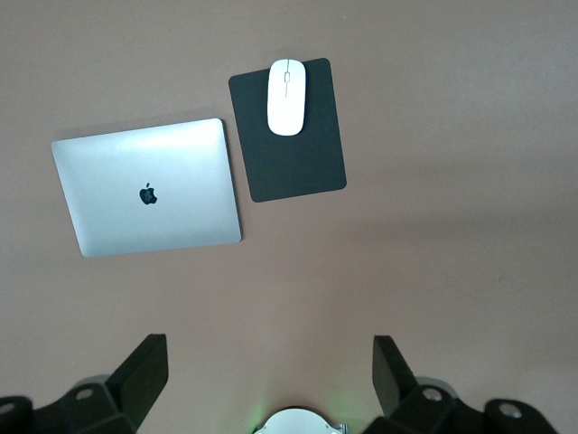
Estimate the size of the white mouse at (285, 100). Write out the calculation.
Physical size ~ 11.3 cm
Edges: (284, 135), (288, 59)
Apparent size = sqrt((288 - 284)**2 + (135 - 59)**2) = 76 px
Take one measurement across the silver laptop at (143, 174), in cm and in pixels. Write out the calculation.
Physical size ~ 20.9 cm
Edges: (137, 130), (154, 249)
Apparent size = sqrt((154 - 137)**2 + (249 - 130)**2) = 120 px
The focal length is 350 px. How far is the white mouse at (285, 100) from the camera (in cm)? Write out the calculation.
Distance = focal length * physical size / apparent size = 350 * 11.3 / 76 = 52.0 cm
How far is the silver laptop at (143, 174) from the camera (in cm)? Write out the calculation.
Distance = focal length * physical size / apparent size = 350 * 20.9 / 120 = 61.0 cm
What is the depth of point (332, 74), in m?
0.549
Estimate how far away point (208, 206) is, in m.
0.605
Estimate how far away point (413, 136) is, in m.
0.563
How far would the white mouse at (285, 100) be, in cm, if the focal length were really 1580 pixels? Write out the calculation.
Distance = focal length * physical size / apparent size = 1580 * 11.3 / 76 = 234.9 cm
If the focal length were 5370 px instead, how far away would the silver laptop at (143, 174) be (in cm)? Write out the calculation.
Distance = focal length * physical size / apparent size = 5370 * 20.9 / 120 = 935.3 cm
